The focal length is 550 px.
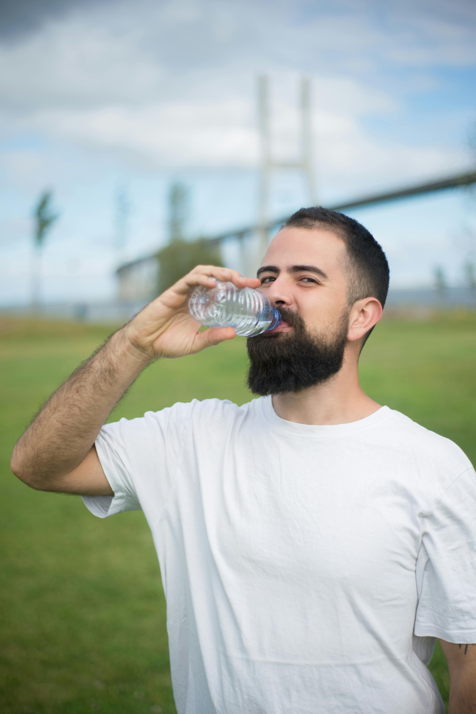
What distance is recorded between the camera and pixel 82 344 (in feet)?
58.1

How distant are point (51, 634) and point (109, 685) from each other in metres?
0.62

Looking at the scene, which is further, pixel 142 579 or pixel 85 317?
pixel 85 317

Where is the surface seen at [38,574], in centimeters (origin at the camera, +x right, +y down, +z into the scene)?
(-145, 158, 396)

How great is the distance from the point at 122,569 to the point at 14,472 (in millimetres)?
2870

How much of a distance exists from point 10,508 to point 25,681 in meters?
2.70

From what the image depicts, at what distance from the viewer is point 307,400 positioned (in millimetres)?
1464

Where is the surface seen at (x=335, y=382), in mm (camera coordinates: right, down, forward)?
(266, 69, 1500)

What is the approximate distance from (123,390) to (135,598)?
111 inches

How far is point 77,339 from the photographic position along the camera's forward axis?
755 inches

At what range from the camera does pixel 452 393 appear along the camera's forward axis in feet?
28.2

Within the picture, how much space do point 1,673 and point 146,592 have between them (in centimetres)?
114

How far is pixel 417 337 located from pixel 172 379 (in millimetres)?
6153

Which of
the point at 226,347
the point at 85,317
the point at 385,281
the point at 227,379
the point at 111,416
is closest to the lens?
the point at 385,281

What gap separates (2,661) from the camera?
114 inches

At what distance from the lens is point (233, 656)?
1.29 m

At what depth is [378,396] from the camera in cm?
875

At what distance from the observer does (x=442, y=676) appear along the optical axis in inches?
104

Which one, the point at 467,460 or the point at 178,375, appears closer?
the point at 467,460

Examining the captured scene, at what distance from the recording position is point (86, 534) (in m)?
4.66

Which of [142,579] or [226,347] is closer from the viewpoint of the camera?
[142,579]

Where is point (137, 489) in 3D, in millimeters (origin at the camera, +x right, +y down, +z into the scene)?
(-270, 354, 1465)

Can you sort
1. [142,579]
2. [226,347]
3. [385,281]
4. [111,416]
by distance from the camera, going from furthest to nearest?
[226,347], [111,416], [142,579], [385,281]
